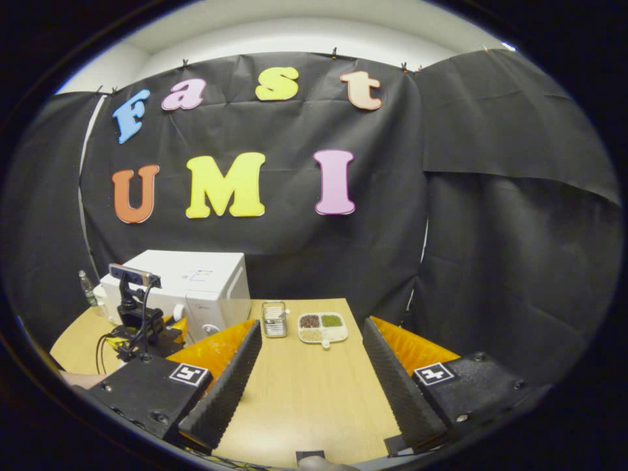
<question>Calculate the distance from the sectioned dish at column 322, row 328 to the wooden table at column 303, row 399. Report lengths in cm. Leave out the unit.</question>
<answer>29.6</answer>
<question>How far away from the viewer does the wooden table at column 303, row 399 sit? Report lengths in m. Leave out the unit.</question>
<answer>0.346</answer>
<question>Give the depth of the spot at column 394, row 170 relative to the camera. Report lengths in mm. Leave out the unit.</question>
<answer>818</answer>
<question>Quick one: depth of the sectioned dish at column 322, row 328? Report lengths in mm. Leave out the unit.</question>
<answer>621</answer>
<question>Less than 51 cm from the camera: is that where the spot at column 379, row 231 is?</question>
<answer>No.</answer>
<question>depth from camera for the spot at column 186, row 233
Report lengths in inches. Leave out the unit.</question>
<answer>32.4</answer>
